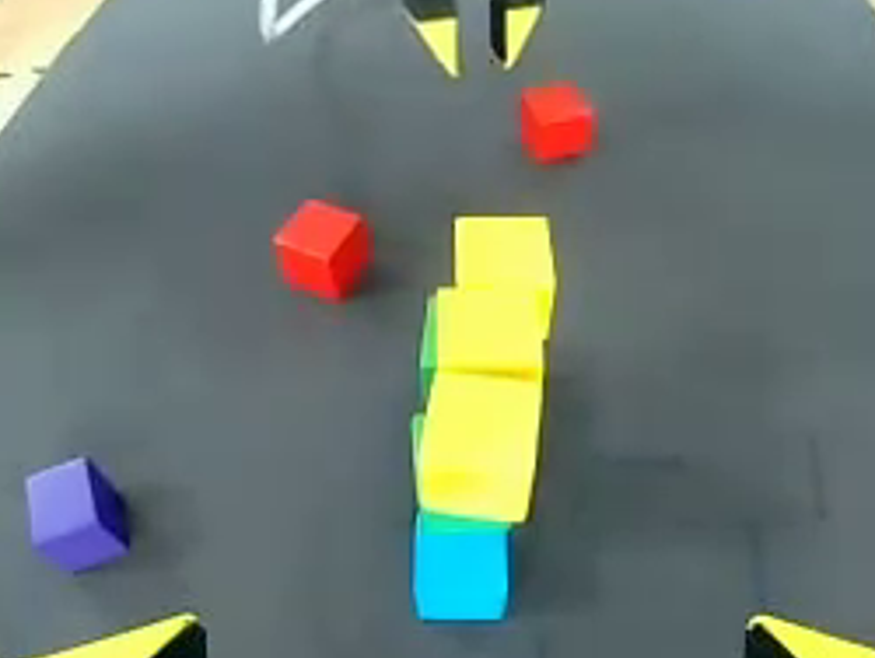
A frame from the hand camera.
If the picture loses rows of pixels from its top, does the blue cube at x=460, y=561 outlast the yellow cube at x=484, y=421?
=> Yes
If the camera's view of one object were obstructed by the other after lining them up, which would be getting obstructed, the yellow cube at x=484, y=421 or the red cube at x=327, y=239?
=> The red cube
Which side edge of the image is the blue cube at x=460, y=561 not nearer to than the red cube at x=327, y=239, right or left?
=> Left
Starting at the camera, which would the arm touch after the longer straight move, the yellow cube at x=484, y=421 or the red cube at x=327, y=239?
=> The red cube
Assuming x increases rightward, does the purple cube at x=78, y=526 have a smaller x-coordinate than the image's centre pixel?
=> Yes
